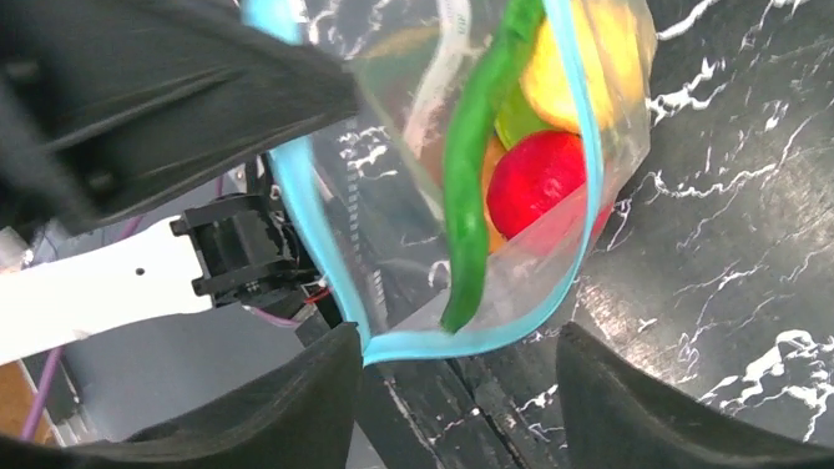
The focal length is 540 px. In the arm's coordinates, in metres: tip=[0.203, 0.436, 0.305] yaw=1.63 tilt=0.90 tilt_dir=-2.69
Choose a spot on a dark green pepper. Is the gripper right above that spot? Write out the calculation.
Dark green pepper: pixel (465, 256)
Going straight down, the gripper lands at: (512, 308)
Error right in the image ≈ -0.018 m
Error up in the image ≈ 0.018 m
Image right, in the arm's axes = (cos(yaw), sin(yaw)) = (cos(1.63), sin(1.63)) = (-0.059, 0.998)
Image up, in the arm's axes = (-sin(yaw), cos(yaw)) = (-0.998, -0.059)
Move = error right × image right + error up × image up = -0.018 × (-0.059, 0.998) + 0.018 × (-0.998, -0.059) = (-0.017, -0.019) m
Goal = tip + move = (0.203, 0.436) + (-0.017, -0.019) = (0.186, 0.417) m
Length of the move = √((-0.017)² + (-0.019)²) = 0.025 m
Lined up (within 0.02 m)? 0.025 ≥ 0.02, so no
